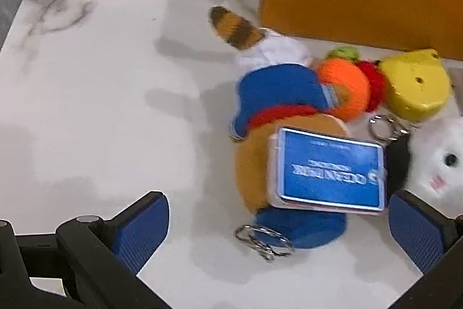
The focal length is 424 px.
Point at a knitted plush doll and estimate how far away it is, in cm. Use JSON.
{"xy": [281, 109], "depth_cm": 21.4}
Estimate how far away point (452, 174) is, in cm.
19.5
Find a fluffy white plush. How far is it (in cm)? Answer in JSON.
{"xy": [457, 166], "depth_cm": 19.5}
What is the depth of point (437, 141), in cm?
20.5
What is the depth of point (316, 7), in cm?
26.2
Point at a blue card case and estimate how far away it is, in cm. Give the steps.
Position in the image: (327, 174)
Opposite edges: (324, 211), (330, 136)
Span in the image = √((330 − 324)² + (211 − 136)²) = 75 px
Actual span ≈ 3.5 cm
Depth = focal length × actual span ÷ span in the image = 424 × 3.5 ÷ 75 = 19.8 cm
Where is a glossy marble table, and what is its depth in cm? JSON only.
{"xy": [83, 58], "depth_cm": 26.9}
